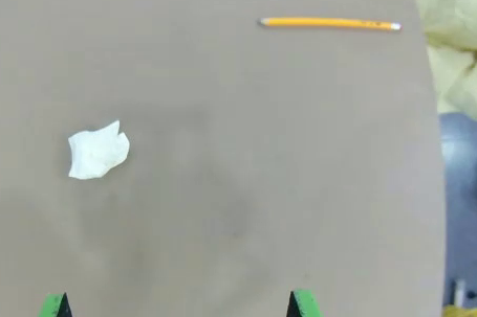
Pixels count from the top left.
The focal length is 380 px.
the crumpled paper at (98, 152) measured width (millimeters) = 55
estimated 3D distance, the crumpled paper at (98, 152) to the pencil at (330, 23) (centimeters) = 27.5
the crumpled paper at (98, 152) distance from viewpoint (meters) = 0.322
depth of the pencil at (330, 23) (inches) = 14.1
